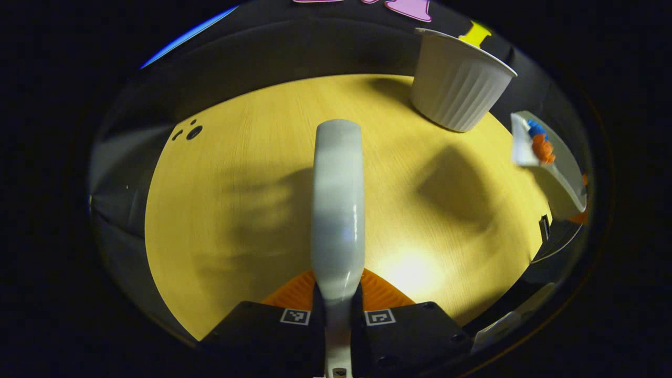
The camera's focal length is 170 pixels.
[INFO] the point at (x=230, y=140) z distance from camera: 10 inches
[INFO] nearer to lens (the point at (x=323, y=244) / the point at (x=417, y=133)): the point at (x=323, y=244)
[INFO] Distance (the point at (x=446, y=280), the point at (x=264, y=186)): 11 inches
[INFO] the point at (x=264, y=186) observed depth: 9 inches
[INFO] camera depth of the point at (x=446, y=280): 6 inches
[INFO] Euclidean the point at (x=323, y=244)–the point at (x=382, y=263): 4 inches
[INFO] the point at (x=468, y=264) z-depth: 6 inches
